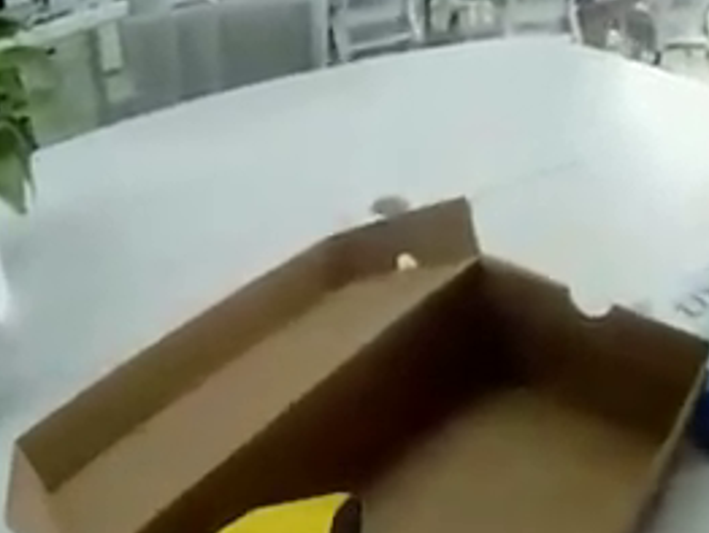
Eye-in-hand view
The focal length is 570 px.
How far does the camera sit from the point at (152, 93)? approx. 112.1 centimetres
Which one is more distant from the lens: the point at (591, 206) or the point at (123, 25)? the point at (123, 25)
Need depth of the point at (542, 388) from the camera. approx. 34.9 centimetres
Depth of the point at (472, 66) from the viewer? approx. 101.2 centimetres
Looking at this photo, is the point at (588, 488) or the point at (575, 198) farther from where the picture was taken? the point at (575, 198)
